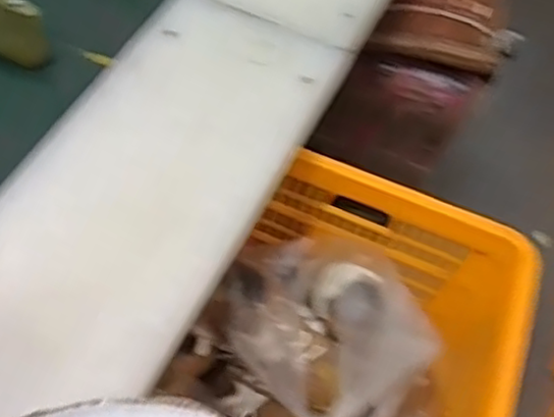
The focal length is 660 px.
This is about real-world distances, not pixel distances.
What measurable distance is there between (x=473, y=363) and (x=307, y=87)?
39.4 centimetres

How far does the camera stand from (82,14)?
0.978 metres

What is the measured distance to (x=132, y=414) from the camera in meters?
0.335

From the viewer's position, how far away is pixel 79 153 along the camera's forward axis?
0.695 m

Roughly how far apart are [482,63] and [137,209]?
2.445ft

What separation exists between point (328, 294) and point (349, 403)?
0.170 m

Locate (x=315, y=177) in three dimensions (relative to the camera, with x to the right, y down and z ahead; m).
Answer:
(0.045, -0.039, 0.930)

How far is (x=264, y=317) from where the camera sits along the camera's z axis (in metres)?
0.829

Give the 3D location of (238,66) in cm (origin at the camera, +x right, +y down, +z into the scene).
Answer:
(-5.1, -17.1, 83.6)

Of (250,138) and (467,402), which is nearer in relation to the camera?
(250,138)

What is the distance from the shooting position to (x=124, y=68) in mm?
795

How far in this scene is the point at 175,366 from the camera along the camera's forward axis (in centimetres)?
81.7

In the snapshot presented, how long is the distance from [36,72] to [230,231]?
0.393m

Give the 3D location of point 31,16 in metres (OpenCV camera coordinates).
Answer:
(-0.318, -0.250, 0.833)

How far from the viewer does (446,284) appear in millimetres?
988

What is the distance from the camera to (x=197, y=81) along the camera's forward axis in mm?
783

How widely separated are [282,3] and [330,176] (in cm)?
25.1

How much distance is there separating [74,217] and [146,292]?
0.112 metres

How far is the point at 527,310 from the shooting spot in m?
0.846
